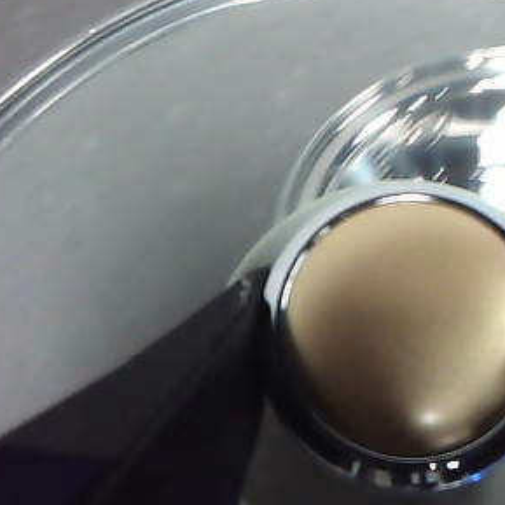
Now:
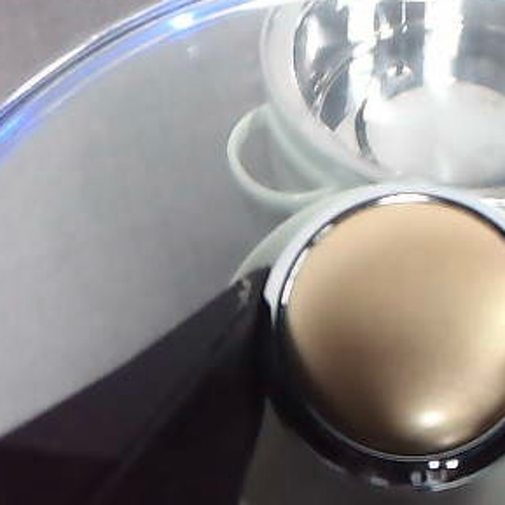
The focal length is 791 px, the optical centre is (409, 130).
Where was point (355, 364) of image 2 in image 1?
moved
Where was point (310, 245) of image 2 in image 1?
moved
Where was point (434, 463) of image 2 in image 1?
moved
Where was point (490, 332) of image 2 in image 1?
moved
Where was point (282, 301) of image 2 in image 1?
moved
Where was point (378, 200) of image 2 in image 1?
moved
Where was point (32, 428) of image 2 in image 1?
on the gripper
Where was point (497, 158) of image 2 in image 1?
out of view
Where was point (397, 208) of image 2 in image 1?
moved
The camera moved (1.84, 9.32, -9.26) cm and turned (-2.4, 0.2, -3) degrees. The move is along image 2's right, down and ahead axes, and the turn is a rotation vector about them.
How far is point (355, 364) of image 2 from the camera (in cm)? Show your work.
Same point in image 1: it moved, so can't triangulate
Depth by eye ≈ 10.8 cm
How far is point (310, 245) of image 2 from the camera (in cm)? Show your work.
Same point in image 1: it moved, so can't triangulate
Depth by eye ≈ 11.7 cm
